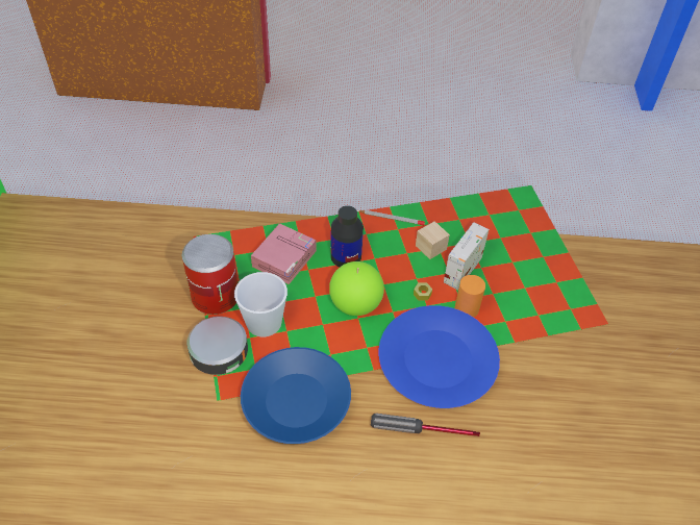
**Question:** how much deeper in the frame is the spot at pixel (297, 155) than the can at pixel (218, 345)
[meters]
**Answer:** 1.39

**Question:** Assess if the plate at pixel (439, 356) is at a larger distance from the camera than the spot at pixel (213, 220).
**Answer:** no

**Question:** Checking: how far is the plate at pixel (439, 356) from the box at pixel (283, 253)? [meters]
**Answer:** 0.30

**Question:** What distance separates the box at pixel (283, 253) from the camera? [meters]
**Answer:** 1.21

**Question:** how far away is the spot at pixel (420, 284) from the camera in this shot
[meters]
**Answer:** 1.19

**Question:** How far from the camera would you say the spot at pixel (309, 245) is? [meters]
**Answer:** 1.22

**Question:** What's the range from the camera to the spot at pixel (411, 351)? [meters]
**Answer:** 1.12

